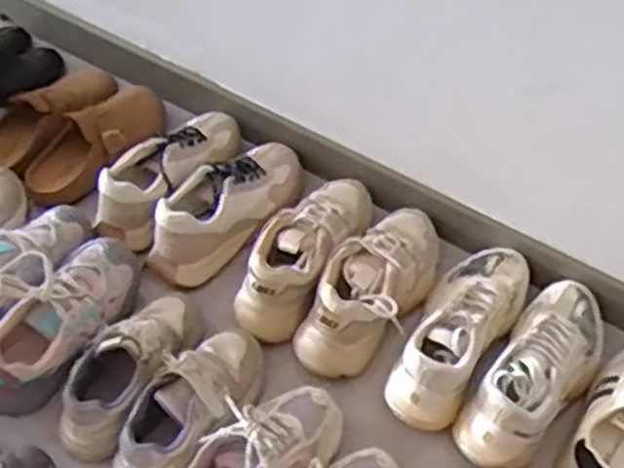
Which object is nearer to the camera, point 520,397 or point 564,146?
point 520,397

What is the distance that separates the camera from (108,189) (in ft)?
3.220

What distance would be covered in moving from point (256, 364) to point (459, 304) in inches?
9.52

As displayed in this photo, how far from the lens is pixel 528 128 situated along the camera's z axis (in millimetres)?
917

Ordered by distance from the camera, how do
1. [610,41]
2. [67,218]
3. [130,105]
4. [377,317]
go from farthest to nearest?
[130,105], [67,218], [377,317], [610,41]

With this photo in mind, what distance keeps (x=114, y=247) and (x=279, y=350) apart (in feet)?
0.783

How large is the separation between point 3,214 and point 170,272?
0.793 feet

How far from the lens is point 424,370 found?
0.812 m

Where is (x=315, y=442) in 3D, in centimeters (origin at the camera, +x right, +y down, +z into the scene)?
(0.4, 21.9, 82.1)

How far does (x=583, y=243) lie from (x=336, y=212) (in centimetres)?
30.8

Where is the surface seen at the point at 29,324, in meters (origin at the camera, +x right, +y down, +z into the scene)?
(-0.317, 0.101, 0.873)

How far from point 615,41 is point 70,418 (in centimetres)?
69.2

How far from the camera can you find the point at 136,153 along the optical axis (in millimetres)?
1041

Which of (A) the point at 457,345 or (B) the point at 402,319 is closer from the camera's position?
(A) the point at 457,345

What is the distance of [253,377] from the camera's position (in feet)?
2.911

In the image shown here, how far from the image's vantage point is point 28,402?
2.813 feet

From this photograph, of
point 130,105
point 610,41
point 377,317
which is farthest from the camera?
point 130,105

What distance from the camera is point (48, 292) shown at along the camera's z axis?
0.859 meters

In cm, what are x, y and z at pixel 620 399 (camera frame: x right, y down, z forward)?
(32.9, 17.6, 83.4)

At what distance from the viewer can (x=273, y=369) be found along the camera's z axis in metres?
0.926

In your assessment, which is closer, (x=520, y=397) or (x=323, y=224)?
(x=520, y=397)

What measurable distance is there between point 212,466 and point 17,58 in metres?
0.699

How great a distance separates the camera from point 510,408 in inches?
31.11
